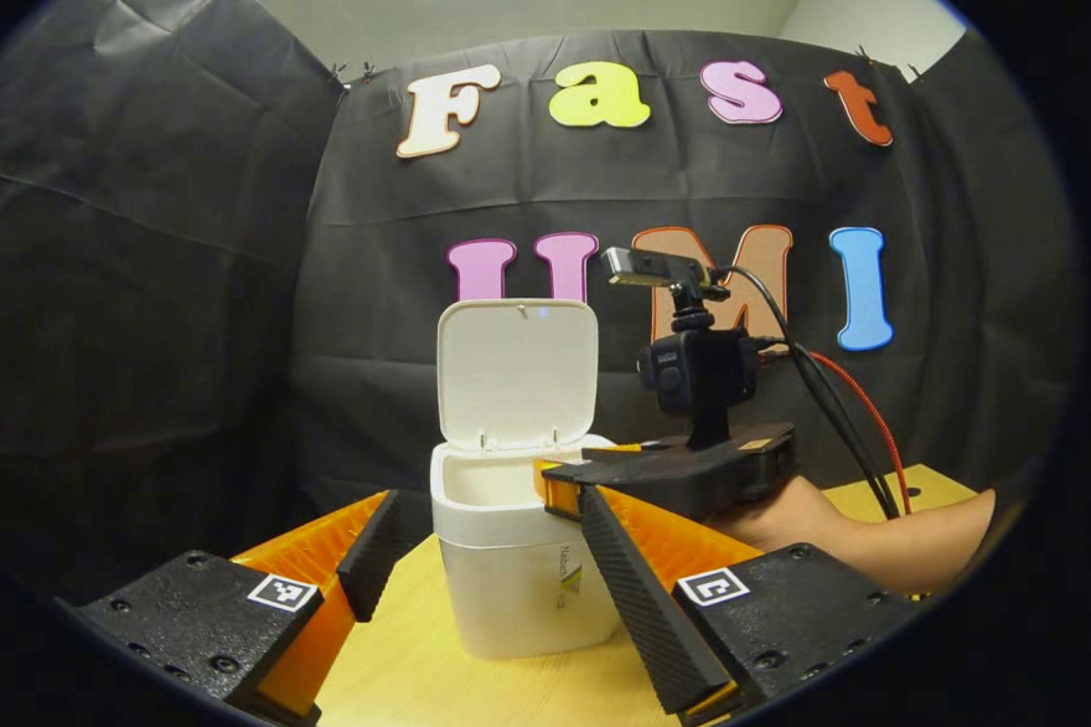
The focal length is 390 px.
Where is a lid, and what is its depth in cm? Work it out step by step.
Pixel: (516, 343)
Edges: (437, 375), (596, 375)
Span in the image = 596 - 437 = 159 px
Physical span ≈ 18.9 cm
Distance = focal length * physical span / span in the image = 390 * 18.9 / 159 = 46.4 cm
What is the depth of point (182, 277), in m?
0.523
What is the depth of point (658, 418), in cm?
67.4
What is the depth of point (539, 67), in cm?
81.2
